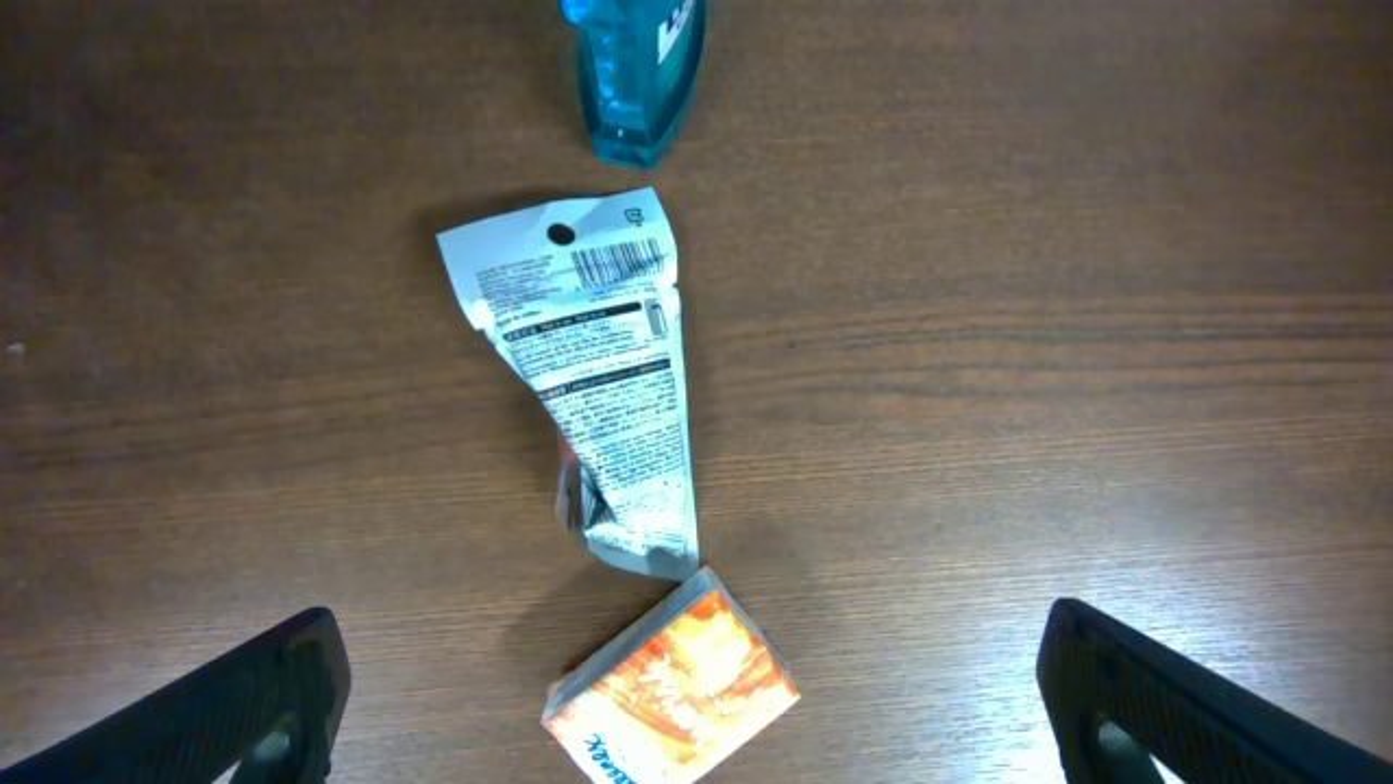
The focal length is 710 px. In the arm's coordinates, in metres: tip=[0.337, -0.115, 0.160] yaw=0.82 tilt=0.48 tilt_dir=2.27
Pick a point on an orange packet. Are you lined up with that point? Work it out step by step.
Orange packet: at (684, 687)
Spot straight below the gripper: (668, 501)
Offset right in the picture ≈ 0.005 m
Offset up in the picture ≈ -0.060 m
Picture right, in the arm's axes = (cos(yaw), sin(yaw)) = (cos(0.82), sin(0.82)) = (0.682, 0.731)
Picture up, in the arm's axes = (-sin(yaw), cos(yaw)) = (-0.731, 0.682)
Move = offset right × picture right + offset up × picture up = 0.005 × (0.682, 0.731) + (-0.060) × (-0.731, 0.682) = (0.047, -0.037) m
Goal = tip + move = (0.337, -0.115) + (0.047, -0.037) = (0.384, -0.152) m
Distance to move = √(0.047² + (-0.037)²) = 0.060 m
Lined up (within 0.02 m)? 0.060 ≥ 0.02, so no
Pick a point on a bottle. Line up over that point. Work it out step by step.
Bottle: at (656, 68)
Spot straight below the gripper: (668, 501)
Offset right in the picture ≈ -0.006 m
Offset up in the picture ≈ 0.125 m
Picture right, in the arm's axes = (cos(yaw), sin(yaw)) = (cos(0.82), sin(0.82)) = (0.682, 0.731)
Picture up, in the arm's axes = (-sin(yaw), cos(yaw)) = (-0.731, 0.682)
Move = offset right × picture right + offset up × picture up = -0.006 × (0.682, 0.731) + 0.125 × (-0.731, 0.682) = (-0.095, 0.081) m
Goal = tip + move = (0.337, -0.115) + (-0.095, 0.081) = (0.242, -0.034) m
Distance to move = √((-0.095)² + 0.081²) = 0.125 m
Already lined up (within 0.02 m)? 0.125 ≥ 0.02, so no
